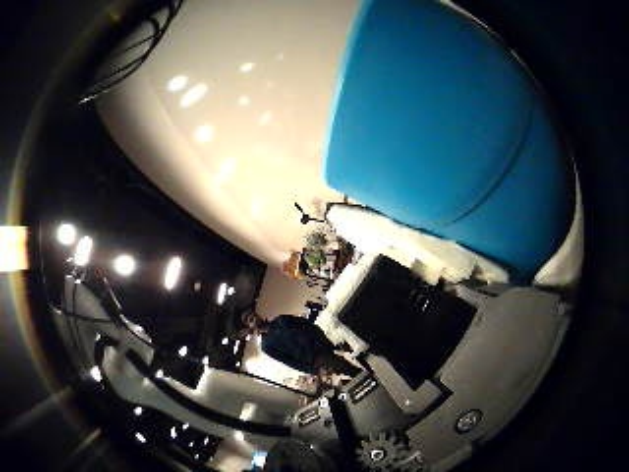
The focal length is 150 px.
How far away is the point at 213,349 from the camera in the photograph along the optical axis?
3126 millimetres

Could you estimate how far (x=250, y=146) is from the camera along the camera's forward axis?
942mm

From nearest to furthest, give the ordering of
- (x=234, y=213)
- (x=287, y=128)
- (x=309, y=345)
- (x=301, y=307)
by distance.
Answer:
(x=287, y=128), (x=309, y=345), (x=234, y=213), (x=301, y=307)

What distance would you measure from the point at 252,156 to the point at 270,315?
6.127m

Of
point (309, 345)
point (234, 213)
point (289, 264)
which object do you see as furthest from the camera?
point (289, 264)

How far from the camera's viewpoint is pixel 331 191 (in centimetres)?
118.6

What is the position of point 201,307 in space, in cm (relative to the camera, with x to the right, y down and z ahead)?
(-292.4, 194.9, 308.8)

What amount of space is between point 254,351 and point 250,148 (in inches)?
260.77

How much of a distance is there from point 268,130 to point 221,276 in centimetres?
438.4

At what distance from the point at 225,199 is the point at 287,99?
162.0cm

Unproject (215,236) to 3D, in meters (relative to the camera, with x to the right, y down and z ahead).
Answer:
(-2.726, 0.097, 3.723)

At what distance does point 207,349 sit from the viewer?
2902mm

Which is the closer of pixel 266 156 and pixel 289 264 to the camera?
pixel 266 156

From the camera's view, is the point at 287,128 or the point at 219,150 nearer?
the point at 287,128

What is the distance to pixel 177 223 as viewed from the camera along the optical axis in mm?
2603

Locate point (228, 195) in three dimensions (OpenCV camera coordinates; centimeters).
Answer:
(-104.5, -47.1, 168.4)

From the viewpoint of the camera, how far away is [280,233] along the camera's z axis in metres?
2.394

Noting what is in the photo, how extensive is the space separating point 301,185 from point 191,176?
1.480 metres

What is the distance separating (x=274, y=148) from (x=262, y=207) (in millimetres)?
933

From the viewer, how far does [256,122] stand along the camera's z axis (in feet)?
2.482

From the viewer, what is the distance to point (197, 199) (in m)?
2.064

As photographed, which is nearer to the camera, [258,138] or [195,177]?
[258,138]

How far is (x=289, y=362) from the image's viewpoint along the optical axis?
1219 millimetres
